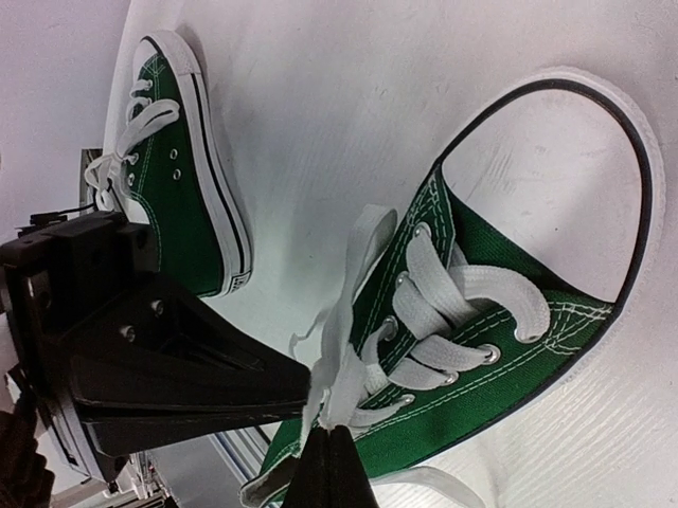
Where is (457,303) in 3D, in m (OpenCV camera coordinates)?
(0.038, 0.015, 0.106)

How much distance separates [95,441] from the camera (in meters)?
0.10

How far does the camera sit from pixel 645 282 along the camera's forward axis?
99 millimetres

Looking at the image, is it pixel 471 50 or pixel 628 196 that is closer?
pixel 628 196

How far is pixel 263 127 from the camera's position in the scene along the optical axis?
22.8 cm

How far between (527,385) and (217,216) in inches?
8.30

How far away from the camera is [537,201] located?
0.09 m

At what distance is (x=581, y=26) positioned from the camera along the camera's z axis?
9.8cm

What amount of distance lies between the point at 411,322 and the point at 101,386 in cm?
10.0

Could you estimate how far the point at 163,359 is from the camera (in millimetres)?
103

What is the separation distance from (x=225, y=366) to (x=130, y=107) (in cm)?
23.0

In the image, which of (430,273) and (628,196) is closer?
(628,196)

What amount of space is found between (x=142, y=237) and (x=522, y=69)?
0.549ft

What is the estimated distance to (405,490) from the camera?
189mm

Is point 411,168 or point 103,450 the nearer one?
point 103,450

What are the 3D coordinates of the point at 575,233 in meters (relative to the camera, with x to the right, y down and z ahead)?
(0.066, -0.006, 0.084)

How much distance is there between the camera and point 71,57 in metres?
0.41

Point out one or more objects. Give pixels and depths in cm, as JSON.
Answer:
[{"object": "side shoe", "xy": [176, 179], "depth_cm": 24.2}]
